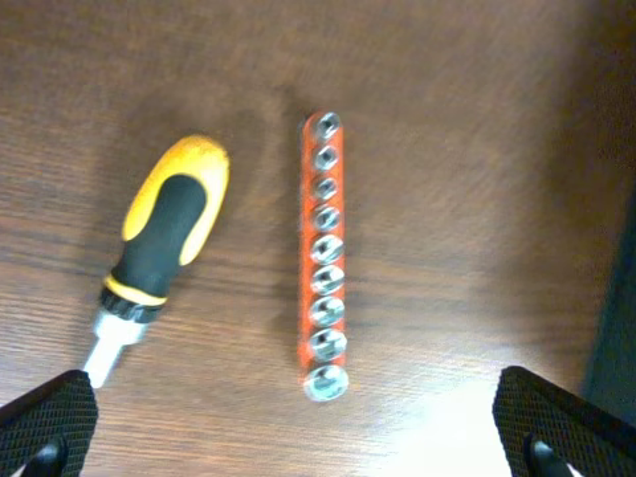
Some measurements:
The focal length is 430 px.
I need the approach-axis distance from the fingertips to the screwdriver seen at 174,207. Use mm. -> 76 millimeters
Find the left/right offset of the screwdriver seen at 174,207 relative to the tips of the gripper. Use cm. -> left 4.5 centimeters
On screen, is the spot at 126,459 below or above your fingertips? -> below
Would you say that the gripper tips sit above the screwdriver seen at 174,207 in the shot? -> no
